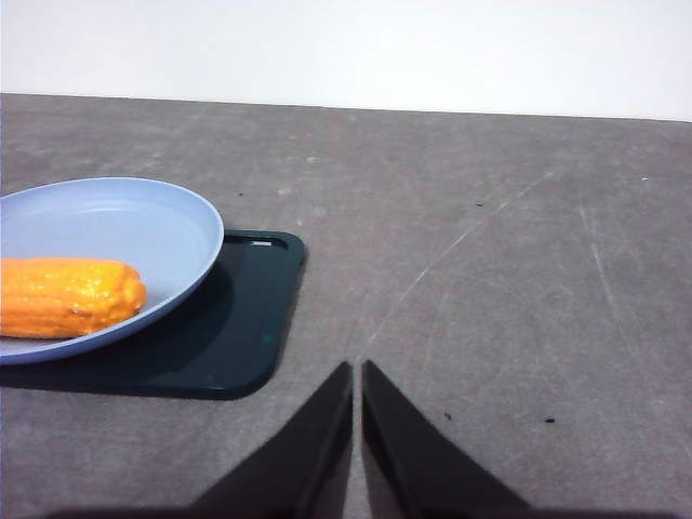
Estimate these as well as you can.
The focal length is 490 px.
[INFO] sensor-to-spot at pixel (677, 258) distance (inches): 15.6
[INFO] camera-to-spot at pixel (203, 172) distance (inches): 20.0
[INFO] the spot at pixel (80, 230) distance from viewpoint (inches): 15.1
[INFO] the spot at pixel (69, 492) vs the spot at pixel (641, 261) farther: spot at pixel (641, 261)
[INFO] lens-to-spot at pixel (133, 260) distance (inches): 14.1
